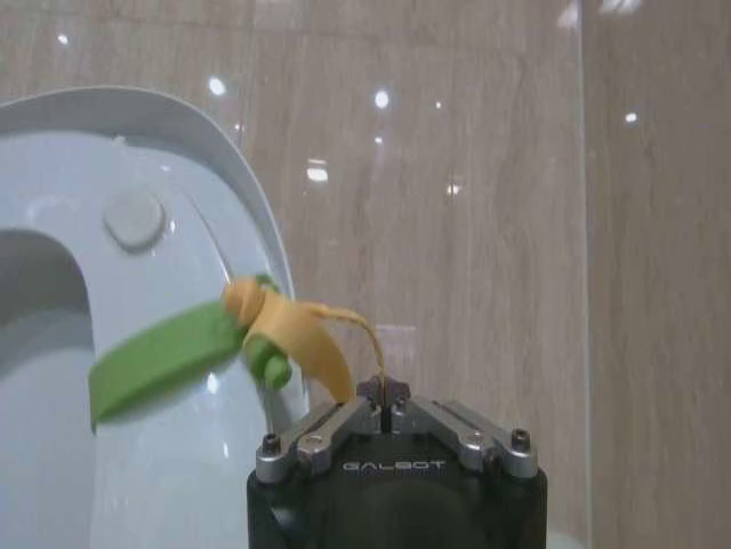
Camera-to-green-yellow tag located at (x=217, y=348) range?
Answer:
That's 17.0 cm.
Camera-to-point at (x=342, y=57) range?
Answer:
Somewhere near 62.7 cm.
Can you tell me which is farther away, the point at (x=235, y=175) or the point at (x=109, y=523)?
Answer:
That would be the point at (x=235, y=175).
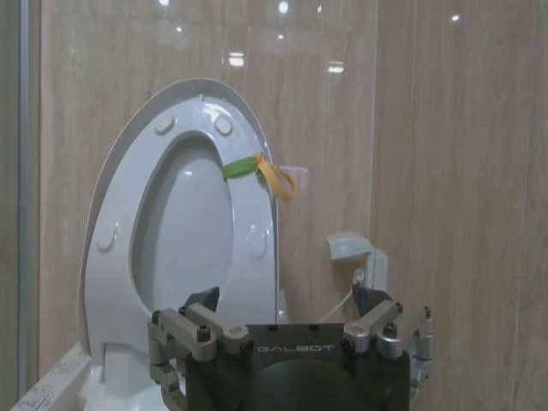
Camera-to-lid located at (x=184, y=232) range?
Answer:
That's 60.3 cm.
Camera-to-point at (x=113, y=380) range?
Answer:
Somewhere near 53.5 cm.
Can you tell me which is farther away, the point at (x=226, y=151) or the point at (x=315, y=59)?
Answer:
That would be the point at (x=315, y=59).
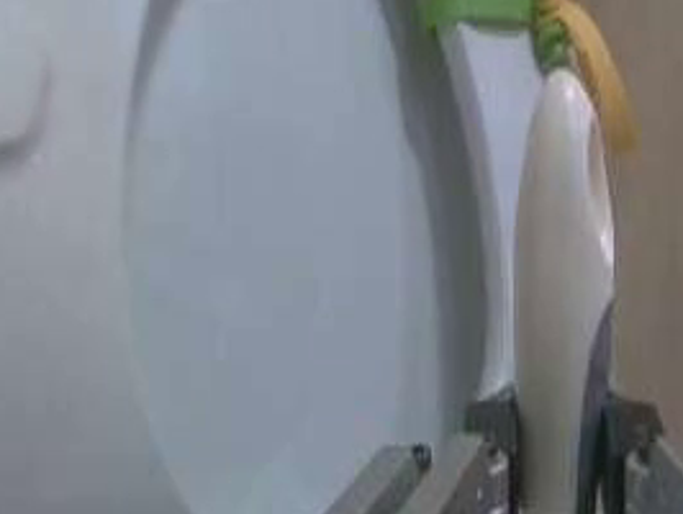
Camera-to-white handle located at (x=563, y=283) range?
Answer:
That's 18.6 cm.
Camera-to-point at (x=260, y=278) range?
Answer:
Somewhere near 43.8 cm.
Can you tell me which is farther away, the point at (x=242, y=88) or the point at (x=150, y=479)?
Answer:
That would be the point at (x=242, y=88).
